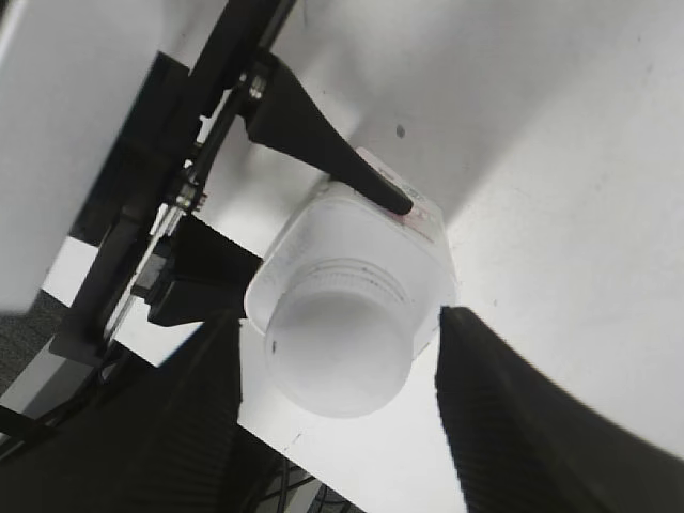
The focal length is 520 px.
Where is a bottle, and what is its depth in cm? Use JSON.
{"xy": [368, 241], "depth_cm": 15.2}
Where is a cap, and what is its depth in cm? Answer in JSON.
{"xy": [339, 358], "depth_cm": 13.2}
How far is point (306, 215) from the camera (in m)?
0.157
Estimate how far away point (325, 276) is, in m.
0.137
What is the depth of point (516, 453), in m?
0.074
